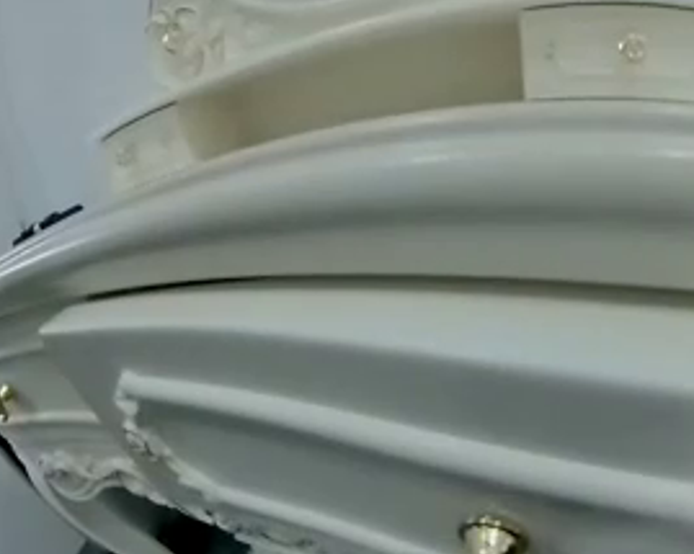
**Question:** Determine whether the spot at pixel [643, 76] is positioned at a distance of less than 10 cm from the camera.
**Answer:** no

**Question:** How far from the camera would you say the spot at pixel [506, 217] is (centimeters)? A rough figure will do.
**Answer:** Somewhere near 6 cm.

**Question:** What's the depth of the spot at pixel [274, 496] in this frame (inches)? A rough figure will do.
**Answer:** 5 in or so.

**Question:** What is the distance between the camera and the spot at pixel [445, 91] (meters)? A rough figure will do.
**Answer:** 0.42 m.

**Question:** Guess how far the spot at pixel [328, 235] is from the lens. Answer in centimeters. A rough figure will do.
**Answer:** The depth is 9 cm.

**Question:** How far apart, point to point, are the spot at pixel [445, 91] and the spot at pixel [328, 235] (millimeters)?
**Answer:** The distance is about 396 mm.

